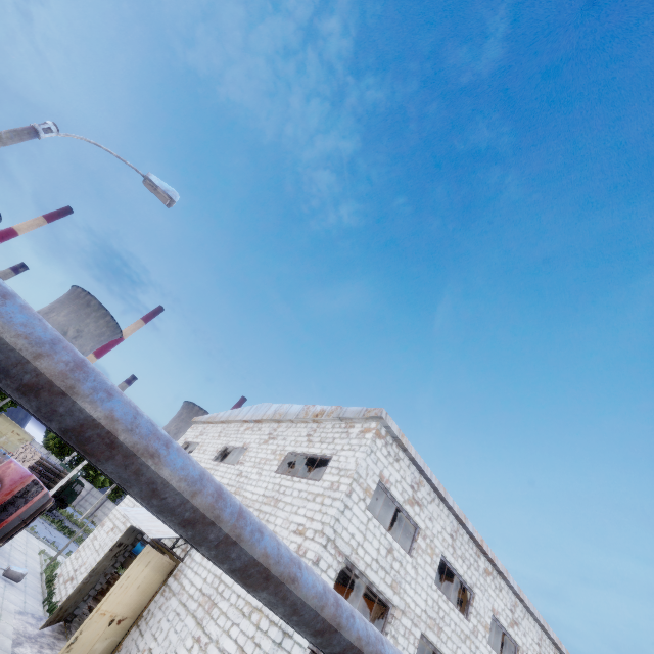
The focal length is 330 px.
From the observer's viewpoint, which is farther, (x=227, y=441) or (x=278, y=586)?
(x=227, y=441)

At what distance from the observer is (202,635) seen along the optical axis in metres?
9.06

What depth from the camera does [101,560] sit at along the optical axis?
13.4m

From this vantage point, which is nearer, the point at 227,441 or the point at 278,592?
the point at 278,592

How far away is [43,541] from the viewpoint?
24031mm

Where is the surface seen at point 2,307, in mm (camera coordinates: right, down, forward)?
(-2634, -162, 2654)

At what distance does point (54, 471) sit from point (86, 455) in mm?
43755

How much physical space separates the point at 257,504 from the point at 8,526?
1448 cm

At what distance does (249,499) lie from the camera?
12.9 meters

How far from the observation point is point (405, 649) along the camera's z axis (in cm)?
1030

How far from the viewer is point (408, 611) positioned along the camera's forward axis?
1073 cm

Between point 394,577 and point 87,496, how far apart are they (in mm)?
63179

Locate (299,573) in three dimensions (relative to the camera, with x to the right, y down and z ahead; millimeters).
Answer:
(-318, 2898, 3840)

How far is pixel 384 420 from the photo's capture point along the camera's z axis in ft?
38.1

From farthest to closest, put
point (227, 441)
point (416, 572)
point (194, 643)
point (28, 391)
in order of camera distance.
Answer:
point (227, 441), point (416, 572), point (194, 643), point (28, 391)

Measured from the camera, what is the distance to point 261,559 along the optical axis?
11.7 feet

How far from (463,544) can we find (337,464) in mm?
7100

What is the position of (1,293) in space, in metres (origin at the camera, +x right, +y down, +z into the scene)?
(-2.68, -0.27, 2.70)

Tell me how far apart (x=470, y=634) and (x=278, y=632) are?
9.34 meters

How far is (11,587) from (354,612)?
63.2 feet

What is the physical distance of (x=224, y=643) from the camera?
27.7 ft

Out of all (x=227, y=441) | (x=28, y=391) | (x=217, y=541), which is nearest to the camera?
(x=28, y=391)

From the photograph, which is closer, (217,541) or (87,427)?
(87,427)
